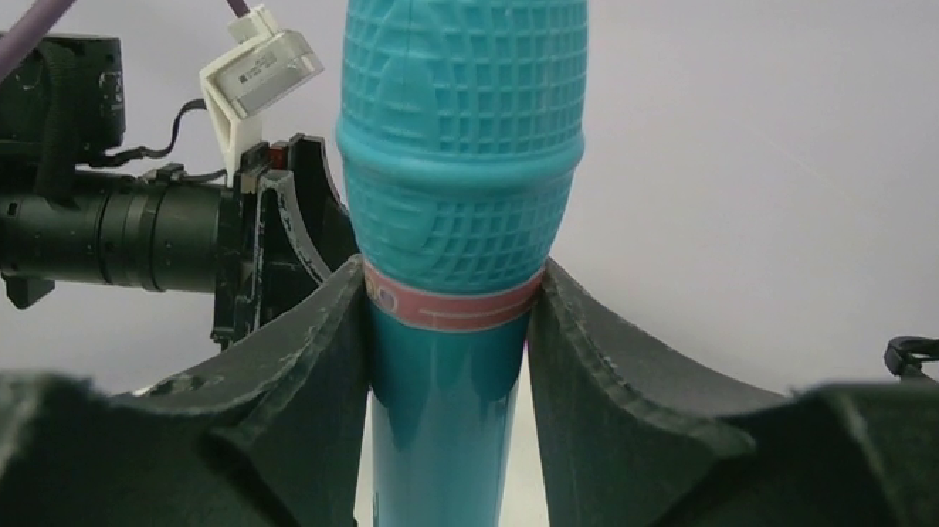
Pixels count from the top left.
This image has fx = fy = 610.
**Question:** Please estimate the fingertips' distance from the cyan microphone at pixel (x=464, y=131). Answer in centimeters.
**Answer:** 6.8

